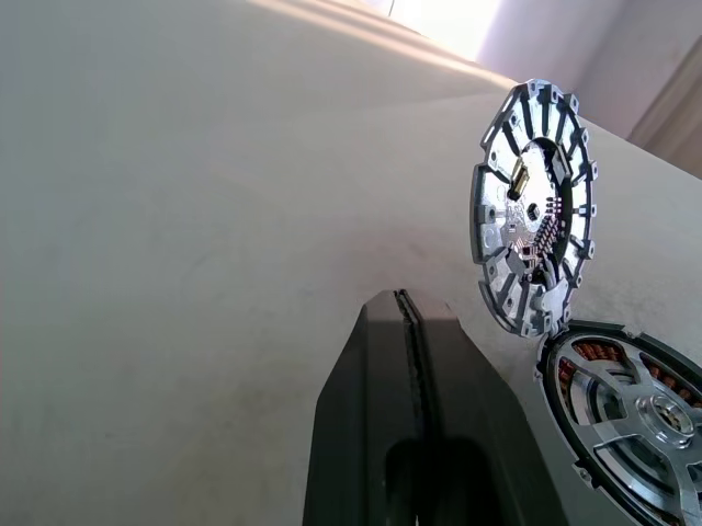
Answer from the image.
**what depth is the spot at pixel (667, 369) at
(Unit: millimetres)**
174 millimetres

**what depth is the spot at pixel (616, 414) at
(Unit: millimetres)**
153 millimetres

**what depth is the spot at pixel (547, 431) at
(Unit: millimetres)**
151 millimetres

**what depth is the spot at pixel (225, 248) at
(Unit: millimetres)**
202 millimetres

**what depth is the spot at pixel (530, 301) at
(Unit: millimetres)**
157 millimetres

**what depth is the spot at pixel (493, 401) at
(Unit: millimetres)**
64 millimetres

